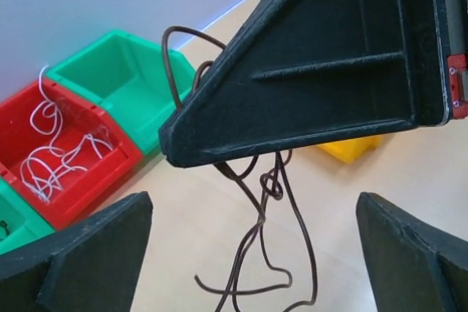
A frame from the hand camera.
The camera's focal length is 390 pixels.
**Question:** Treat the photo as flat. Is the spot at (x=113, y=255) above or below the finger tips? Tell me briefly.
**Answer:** In the photo, the spot at (x=113, y=255) is below the finger tips.

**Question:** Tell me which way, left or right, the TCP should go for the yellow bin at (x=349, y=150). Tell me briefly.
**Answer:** Confirmed: right.

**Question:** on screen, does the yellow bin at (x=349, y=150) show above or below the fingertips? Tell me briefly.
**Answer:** In the picture, the yellow bin at (x=349, y=150) is above the fingertips.

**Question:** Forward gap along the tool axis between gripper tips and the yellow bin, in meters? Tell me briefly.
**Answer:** That'd be 0.179 meters.

